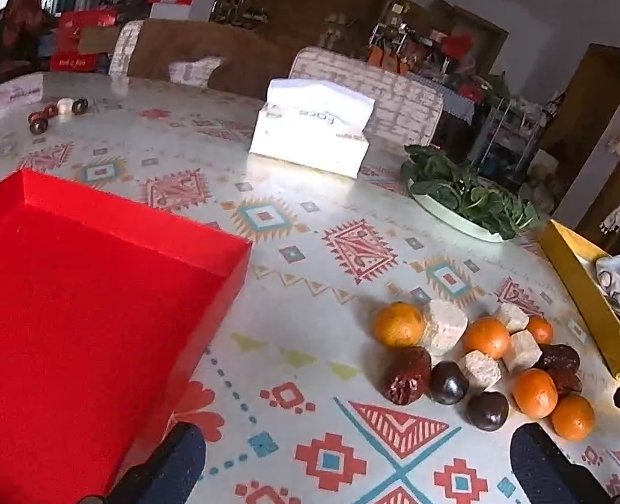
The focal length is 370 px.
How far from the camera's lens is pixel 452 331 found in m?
0.23

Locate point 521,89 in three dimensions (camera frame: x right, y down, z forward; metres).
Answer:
(2.584, -2.248, 3.890)

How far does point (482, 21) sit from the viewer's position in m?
3.59

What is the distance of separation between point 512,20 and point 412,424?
508.0 cm

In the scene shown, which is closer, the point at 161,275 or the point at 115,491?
the point at 115,491

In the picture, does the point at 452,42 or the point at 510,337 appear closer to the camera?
the point at 510,337

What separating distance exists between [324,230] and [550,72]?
4.64 metres

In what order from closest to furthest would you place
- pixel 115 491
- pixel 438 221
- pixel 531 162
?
pixel 115 491 → pixel 438 221 → pixel 531 162

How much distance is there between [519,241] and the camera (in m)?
0.49

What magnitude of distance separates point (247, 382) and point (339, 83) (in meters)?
0.85

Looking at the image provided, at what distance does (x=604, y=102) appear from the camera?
2.33 meters

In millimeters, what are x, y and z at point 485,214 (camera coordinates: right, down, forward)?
(214, -53, 422)

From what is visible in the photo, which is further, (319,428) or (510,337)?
(510,337)

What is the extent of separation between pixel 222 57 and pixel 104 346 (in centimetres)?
86.0

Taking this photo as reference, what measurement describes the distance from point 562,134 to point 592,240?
1.45 m

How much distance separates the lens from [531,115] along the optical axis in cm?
322.9

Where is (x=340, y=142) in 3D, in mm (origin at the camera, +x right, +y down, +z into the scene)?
(34, -134, 433)

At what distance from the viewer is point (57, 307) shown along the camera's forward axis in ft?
0.62

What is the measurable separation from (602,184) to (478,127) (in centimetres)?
167.8

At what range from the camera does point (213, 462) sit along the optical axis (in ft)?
0.48

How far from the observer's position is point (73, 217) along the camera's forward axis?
25.3 cm

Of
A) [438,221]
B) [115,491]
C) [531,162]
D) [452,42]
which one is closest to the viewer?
[115,491]

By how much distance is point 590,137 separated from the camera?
8.128 ft
